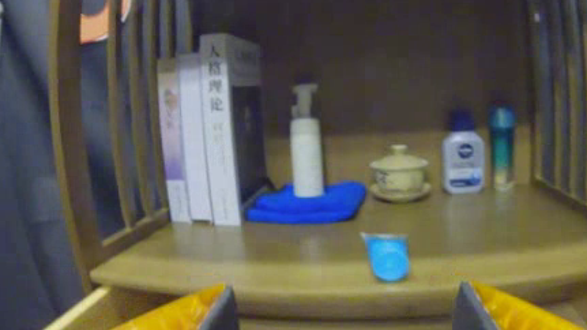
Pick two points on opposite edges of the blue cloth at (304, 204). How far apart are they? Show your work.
Physical size ≈ 15.4 cm
Edge pixels: (249, 210), (364, 199)
Size in pixels = √((364 - 249)² + (210 - 199)²) = 116 px
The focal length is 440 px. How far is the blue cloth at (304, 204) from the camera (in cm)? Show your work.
Depth = focal length · physical size / size in pixels = 440 · 15.4 / 116 = 58.4 cm
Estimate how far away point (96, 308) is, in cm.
30.6
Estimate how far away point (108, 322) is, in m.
0.317
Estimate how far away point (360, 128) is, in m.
0.669
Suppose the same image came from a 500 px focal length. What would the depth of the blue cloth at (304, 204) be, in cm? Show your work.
Depth = focal length · physical size / size in pixels = 500 · 15.4 / 116 = 66.4 cm
